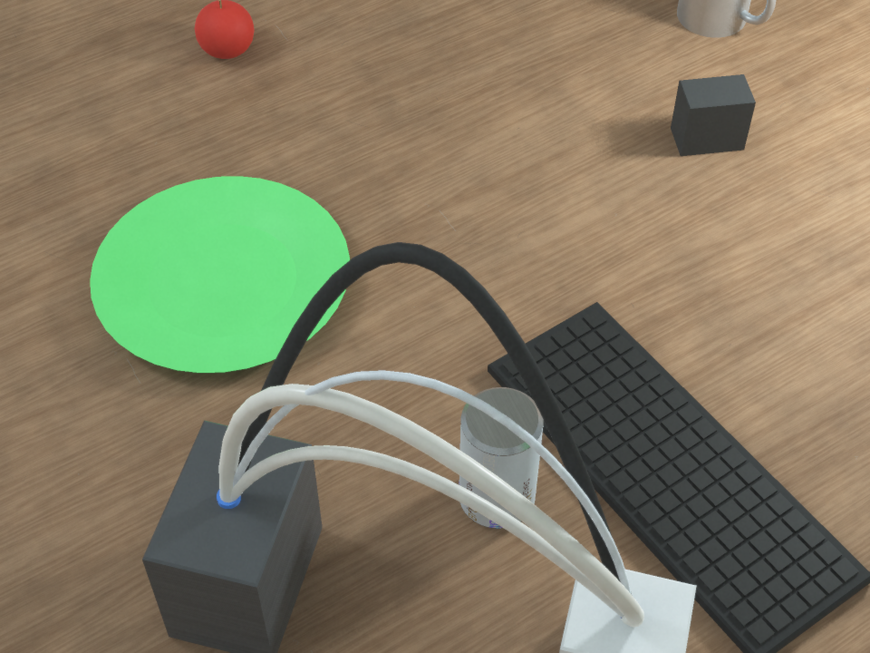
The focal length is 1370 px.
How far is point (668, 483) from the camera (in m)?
1.18
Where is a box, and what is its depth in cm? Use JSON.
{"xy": [712, 114], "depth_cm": 140.6}
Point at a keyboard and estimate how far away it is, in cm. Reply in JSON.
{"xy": [690, 486], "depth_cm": 117.7}
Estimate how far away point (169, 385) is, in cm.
126.5
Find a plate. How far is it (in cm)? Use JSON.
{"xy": [215, 272], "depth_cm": 134.4}
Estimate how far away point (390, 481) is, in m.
1.20
